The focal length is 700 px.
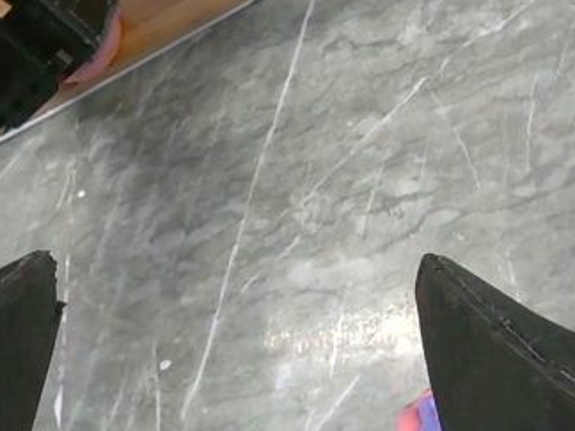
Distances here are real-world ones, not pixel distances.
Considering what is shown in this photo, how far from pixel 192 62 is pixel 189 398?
21.1 centimetres

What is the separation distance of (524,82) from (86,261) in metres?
0.29

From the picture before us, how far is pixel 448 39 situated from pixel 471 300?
0.27 m

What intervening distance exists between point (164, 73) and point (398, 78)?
17.0cm

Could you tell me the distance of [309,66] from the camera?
0.40 m

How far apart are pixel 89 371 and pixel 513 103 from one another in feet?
0.95

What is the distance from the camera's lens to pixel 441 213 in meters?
0.34

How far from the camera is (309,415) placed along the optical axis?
349mm

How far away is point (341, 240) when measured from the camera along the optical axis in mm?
364

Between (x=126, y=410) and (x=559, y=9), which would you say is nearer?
(x=559, y=9)

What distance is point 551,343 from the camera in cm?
9.6

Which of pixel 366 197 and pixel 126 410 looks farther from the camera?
pixel 126 410

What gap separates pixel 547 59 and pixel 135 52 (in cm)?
26.4

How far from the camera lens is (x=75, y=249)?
46.4 centimetres

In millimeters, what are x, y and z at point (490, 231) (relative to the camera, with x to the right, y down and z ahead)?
(94, 7, 326)

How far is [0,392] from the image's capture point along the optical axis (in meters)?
0.12

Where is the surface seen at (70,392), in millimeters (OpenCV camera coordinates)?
(-136, 111, 434)

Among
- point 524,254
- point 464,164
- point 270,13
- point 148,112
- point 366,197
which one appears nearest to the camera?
point 524,254

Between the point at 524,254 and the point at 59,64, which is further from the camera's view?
the point at 59,64

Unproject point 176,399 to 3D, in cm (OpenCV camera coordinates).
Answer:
(-6.2, 10.3, 39.2)

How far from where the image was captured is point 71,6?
0.40 metres

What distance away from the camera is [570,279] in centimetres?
30.4

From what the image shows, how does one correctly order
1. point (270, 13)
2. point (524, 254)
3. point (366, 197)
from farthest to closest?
point (270, 13) → point (366, 197) → point (524, 254)
